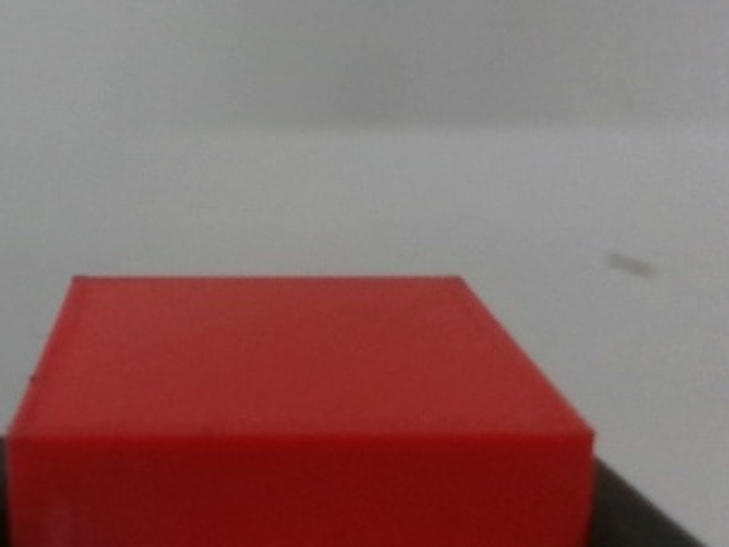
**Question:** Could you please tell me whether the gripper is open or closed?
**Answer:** I can't tell, because no gripper fingers are clearly visible in the photo.

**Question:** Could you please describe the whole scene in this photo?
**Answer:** A red block with a flat top and straight edges fills much of the lower part of the view. Behind it is a plain, pale grey surface with a small dark smudge on the right. There are dark areas beside the block along the bottom of the photo.

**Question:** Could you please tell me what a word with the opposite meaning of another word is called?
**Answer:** It is called an antonym.

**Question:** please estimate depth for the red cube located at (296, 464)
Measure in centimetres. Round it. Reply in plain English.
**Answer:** 10 cm from the camera.

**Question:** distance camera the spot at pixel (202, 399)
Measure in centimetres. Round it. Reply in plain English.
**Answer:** Depth: 10 cm.

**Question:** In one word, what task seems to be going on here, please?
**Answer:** Unclear

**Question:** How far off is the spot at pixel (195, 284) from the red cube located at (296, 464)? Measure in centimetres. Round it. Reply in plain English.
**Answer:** 6 cm

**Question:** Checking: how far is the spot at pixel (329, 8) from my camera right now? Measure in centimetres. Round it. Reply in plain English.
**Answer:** 20 cm, roughly.

